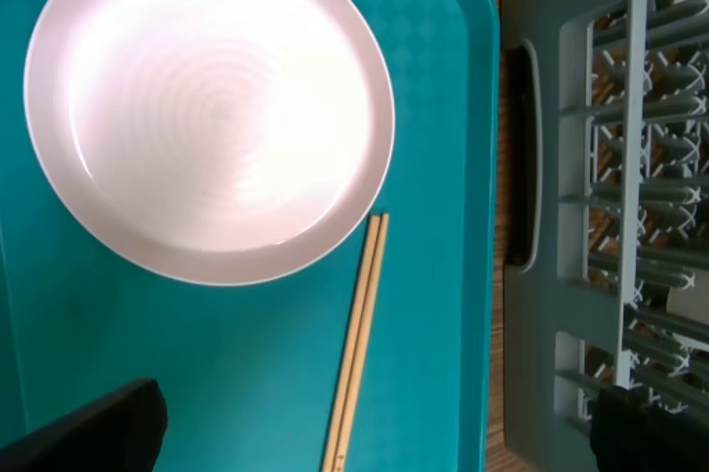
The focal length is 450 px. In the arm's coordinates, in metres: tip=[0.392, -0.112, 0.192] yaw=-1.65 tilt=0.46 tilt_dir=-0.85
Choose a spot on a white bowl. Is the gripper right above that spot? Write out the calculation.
White bowl: at (210, 98)
Going straight down, the gripper lands at: (278, 263)
Error right in the image ≈ -0.034 m
Error up in the image ≈ 0.094 m
Image right, in the arm's axes = (cos(yaw), sin(yaw)) = (cos(-1.65), sin(-1.65)) = (-0.079, -0.997)
Image up, in the arm's axes = (-sin(yaw), cos(yaw)) = (0.997, -0.079)
Move = error right × image right + error up × image up = -0.034 × (-0.079, -0.997) + 0.094 × (0.997, -0.079) = (0.096, 0.026) m
New position = tip + move = (0.392, -0.112) + (0.096, 0.026) = (0.488, -0.086) m
Distance to move = √(0.096² + 0.026²) = 0.099 m
Lined up (within 0.02 m)? 0.099 ≥ 0.02, so no
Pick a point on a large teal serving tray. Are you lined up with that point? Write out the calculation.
Large teal serving tray: at (79, 325)
Going straight down, the gripper lands at: (278, 263)
Error right in the image ≈ -0.108 m
Error up in the image ≈ -0.033 m
Image right, in the arm's axes = (cos(yaw), sin(yaw)) = (cos(-1.65), sin(-1.65)) = (-0.079, -0.997)
Image up, in the arm's axes = (-sin(yaw), cos(yaw)) = (0.997, -0.079)
Move = error right × image right + error up × image up = -0.108 × (-0.079, -0.997) + (-0.033) × (0.997, -0.079) = (-0.024, 0.110) m
New position = tip + move = (0.392, -0.112) + (-0.024, 0.110) = (0.368, -0.002) m
Distance to move = √((-0.024)² + 0.110²) = 0.113 m
Lined up (within 0.02 m)? 0.113 ≥ 0.02, so no
